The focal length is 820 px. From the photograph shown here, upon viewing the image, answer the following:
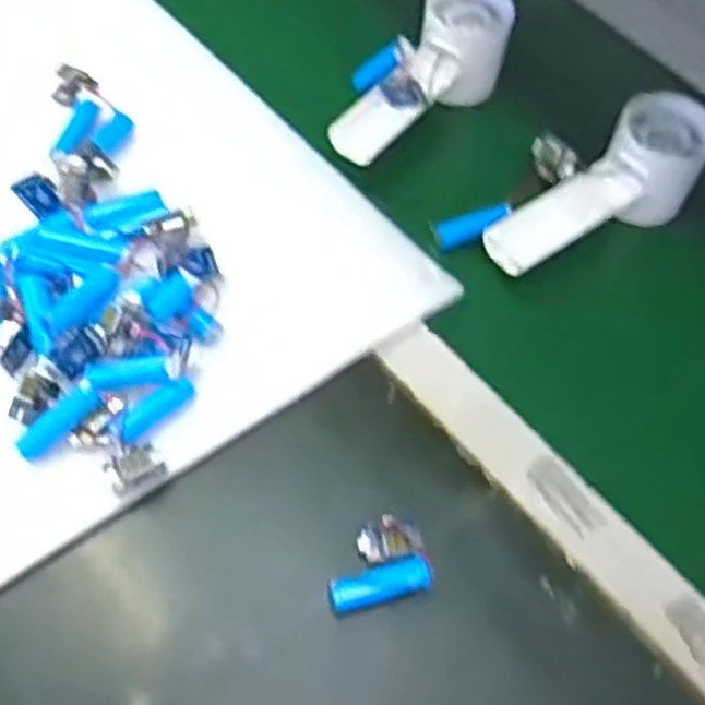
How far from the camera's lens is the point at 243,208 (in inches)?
20.95

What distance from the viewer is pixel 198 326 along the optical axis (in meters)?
0.455

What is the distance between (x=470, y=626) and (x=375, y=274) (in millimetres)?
220

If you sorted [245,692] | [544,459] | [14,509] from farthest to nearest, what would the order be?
1. [14,509]
2. [544,459]
3. [245,692]

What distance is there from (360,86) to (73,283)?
25.4 centimetres

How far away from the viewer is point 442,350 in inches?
18.82

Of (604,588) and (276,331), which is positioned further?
(276,331)

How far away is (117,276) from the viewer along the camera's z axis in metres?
0.460

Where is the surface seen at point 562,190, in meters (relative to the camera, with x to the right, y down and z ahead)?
(0.129, -0.096, 0.532)

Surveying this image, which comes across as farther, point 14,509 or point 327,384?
point 14,509

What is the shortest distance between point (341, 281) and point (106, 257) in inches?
5.35

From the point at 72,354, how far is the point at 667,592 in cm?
32.8

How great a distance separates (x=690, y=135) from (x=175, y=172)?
31.6 centimetres

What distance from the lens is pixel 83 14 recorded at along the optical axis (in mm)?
665

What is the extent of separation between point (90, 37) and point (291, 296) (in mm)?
309

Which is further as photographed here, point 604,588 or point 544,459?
point 544,459

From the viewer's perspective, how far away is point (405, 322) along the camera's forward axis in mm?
483

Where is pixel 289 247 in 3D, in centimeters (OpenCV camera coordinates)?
(-3.9, -6.2, 51.5)

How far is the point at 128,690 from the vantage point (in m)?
0.377

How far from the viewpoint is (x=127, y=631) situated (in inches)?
15.44

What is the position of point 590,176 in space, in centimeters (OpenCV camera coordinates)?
(14.7, -10.5, 53.7)

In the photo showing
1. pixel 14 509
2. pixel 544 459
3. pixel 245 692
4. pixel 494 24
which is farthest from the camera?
pixel 14 509

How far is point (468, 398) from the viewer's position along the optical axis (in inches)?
18.27
